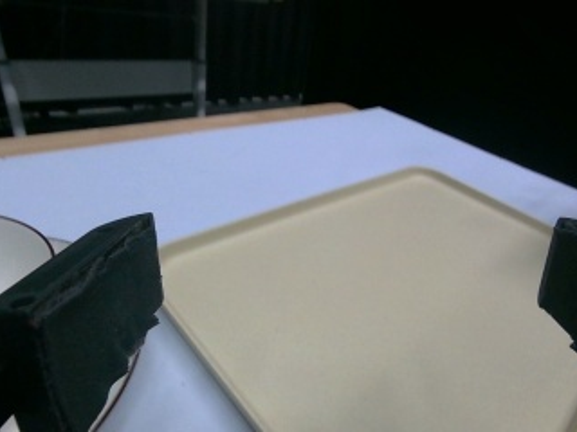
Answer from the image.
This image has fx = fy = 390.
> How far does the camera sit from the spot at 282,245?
33.1 cm
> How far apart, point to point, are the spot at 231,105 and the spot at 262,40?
44.4 cm
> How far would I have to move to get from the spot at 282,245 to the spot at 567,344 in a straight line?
22.9 cm
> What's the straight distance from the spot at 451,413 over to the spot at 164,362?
16.6 cm
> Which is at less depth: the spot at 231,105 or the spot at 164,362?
The spot at 164,362
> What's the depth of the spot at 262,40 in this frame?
245.6 cm
